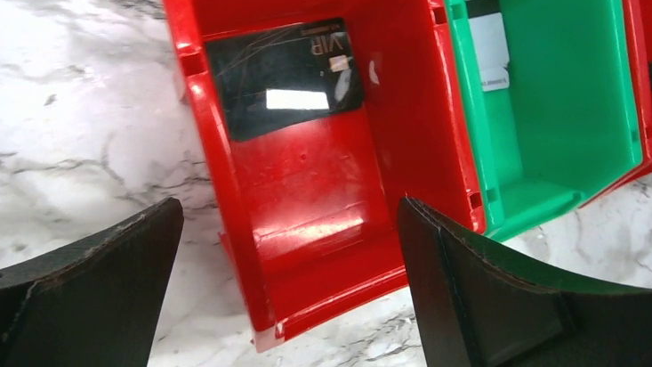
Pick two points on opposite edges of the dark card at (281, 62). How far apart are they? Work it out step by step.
Real span ~ 5.3 cm
Edge pixels: (273, 29), (298, 122)
Span in pixels = sqrt((298 - 273)**2 + (122 - 29)**2) = 96 px
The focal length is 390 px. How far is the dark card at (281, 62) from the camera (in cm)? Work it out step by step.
Depth = focal length * real span / span in pixels = 390 * 5.3 / 96 = 21.5 cm
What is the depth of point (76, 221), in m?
0.197
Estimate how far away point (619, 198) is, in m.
0.341
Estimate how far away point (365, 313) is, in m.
0.258
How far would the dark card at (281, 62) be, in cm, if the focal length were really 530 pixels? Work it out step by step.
Depth = focal length * real span / span in pixels = 530 * 5.3 / 96 = 29.3 cm
